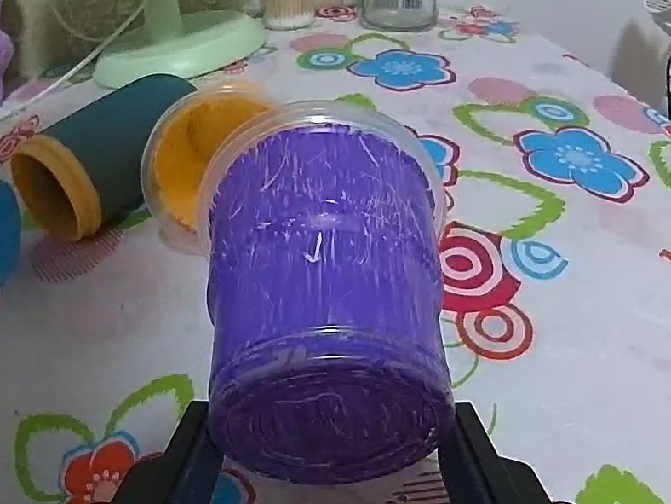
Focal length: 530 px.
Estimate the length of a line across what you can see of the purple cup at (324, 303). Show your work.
Physical span: about 9.6 cm
Edge pixels: (316, 101), (333, 486)
Span in pixels = sqrt((333 - 316)^2 + (486 - 101)^2) = 385 px
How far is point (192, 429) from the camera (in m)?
0.10
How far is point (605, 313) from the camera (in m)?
0.20
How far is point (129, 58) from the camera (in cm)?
42.4
